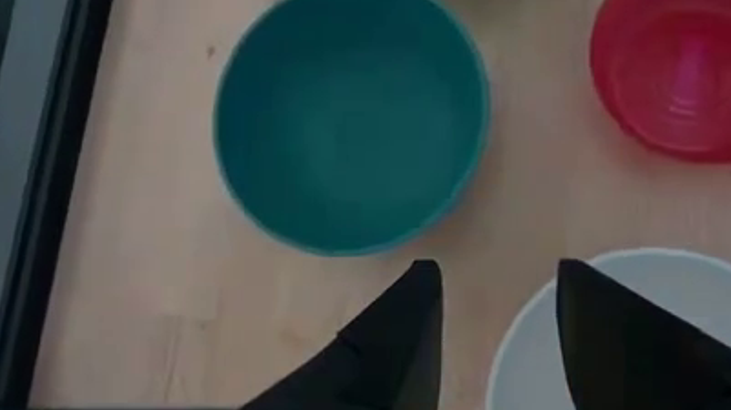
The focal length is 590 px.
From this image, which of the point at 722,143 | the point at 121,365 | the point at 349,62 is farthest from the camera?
the point at 121,365

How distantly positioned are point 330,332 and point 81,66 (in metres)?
0.26

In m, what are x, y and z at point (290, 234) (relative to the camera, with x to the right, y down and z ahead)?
(-0.037, 0.015, 0.315)

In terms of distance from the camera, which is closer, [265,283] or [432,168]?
[432,168]

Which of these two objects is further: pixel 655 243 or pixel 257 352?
pixel 257 352

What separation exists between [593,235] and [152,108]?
0.31 meters

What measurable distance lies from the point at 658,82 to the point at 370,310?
11.90 inches

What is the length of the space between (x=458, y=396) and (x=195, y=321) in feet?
0.58

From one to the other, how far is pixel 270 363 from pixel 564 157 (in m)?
0.22

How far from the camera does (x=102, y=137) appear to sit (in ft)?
1.46

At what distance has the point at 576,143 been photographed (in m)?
0.34

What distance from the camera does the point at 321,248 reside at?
0.30 metres

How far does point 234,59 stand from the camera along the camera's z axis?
334mm

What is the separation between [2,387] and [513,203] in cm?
34.9

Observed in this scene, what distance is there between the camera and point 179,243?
16.28 inches

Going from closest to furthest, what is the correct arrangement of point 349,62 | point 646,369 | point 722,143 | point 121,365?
point 646,369
point 722,143
point 349,62
point 121,365

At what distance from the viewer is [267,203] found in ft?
1.09

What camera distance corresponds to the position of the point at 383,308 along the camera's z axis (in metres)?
0.08

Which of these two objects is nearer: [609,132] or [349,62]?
[609,132]

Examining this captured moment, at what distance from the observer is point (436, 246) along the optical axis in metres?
0.36

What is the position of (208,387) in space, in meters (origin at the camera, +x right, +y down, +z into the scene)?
(-0.097, 0.114, 0.393)

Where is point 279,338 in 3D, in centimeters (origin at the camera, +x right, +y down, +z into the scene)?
(-5.2, 8.2, 38.2)

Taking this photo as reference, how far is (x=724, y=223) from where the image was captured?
11.94 inches
